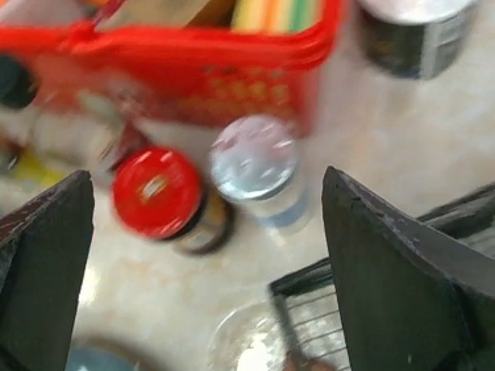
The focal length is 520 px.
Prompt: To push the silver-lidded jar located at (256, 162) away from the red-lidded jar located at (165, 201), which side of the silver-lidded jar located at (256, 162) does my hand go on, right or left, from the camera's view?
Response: Left

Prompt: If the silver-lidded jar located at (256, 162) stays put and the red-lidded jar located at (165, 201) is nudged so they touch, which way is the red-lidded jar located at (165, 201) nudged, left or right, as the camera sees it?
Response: Right

